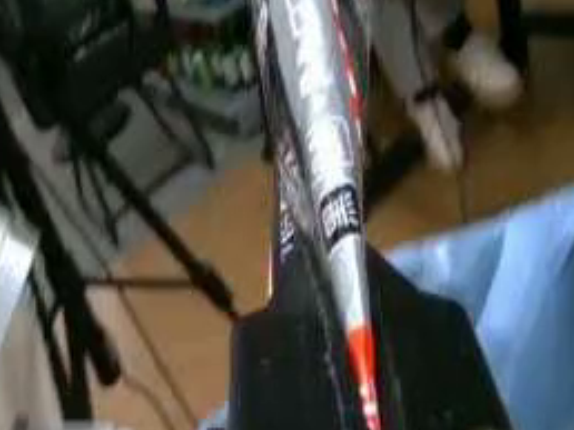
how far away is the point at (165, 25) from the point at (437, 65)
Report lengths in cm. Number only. 123.8
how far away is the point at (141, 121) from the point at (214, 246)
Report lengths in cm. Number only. 117.1
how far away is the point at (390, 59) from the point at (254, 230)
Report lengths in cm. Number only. 58.1
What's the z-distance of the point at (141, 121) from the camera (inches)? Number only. 127.9
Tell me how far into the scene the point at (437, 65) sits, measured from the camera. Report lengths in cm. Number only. 191.5
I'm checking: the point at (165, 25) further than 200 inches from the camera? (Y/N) N.
